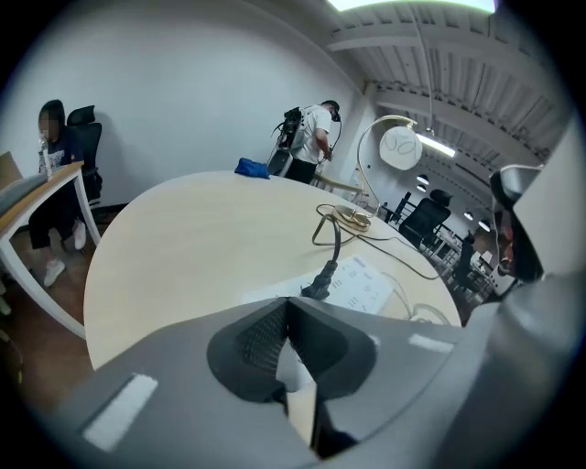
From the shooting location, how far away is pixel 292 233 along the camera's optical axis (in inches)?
10.41

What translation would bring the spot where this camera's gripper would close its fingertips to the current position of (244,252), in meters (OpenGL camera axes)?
(-0.072, 0.026, -0.073)

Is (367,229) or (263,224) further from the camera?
(367,229)

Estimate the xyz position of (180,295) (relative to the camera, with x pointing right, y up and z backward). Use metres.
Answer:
(-0.103, -0.059, -0.103)

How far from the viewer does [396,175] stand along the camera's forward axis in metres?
3.170

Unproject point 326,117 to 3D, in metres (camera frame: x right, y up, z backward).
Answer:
(0.326, 1.046, -1.019)

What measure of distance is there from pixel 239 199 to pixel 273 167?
120.0 cm

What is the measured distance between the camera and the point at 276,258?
19.2 cm

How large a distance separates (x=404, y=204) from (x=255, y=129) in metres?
3.601

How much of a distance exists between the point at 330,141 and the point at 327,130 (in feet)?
4.566

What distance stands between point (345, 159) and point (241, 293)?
277.5 centimetres

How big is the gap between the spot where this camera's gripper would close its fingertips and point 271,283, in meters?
0.054

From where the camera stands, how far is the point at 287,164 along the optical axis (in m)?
1.278

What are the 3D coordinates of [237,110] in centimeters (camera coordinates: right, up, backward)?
(-56.6, 131.3, -113.6)

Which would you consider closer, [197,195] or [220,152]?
[197,195]

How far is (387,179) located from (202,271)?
4.526 meters

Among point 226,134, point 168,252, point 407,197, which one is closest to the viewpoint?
point 168,252

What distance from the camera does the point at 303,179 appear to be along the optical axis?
1359mm

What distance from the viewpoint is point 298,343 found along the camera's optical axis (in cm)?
8.8

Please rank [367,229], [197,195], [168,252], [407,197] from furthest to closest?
[407,197] → [367,229] → [197,195] → [168,252]

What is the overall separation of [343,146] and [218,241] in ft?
9.305

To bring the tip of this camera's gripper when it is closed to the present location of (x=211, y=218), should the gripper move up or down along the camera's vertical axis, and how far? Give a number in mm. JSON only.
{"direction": "up", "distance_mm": 78}

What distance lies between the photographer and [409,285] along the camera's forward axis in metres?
0.242

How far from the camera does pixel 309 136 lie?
3.699 feet

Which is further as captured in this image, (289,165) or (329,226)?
(289,165)

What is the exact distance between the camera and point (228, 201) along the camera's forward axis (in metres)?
0.295

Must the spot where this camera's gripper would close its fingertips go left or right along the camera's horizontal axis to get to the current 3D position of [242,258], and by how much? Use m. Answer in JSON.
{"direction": "left", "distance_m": 0.071}
